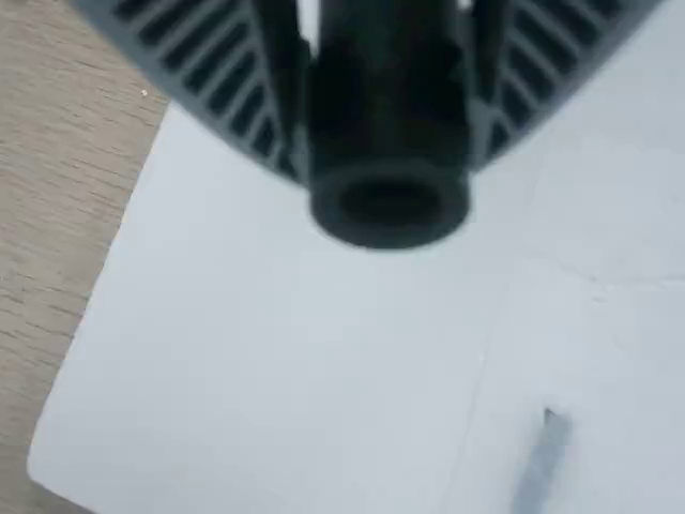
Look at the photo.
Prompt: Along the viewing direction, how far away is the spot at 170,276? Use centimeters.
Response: 23.8

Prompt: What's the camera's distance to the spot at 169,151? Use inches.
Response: 9.0

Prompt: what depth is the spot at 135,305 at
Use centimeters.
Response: 23.7

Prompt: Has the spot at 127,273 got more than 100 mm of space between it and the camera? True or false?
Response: true

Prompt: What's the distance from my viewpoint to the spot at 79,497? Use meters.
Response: 0.241

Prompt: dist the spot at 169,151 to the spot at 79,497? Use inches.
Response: 7.0

